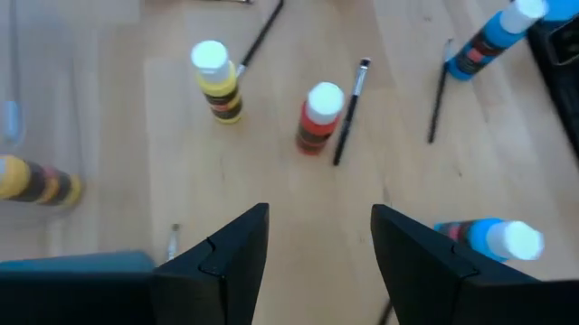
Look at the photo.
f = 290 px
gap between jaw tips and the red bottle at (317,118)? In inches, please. 5.1 in.
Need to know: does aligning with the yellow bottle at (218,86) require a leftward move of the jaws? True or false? True.
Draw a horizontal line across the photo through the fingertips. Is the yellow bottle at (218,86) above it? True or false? True.
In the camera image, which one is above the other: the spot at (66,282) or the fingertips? The fingertips.
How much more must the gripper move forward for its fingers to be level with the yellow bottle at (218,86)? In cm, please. 15.3 cm.
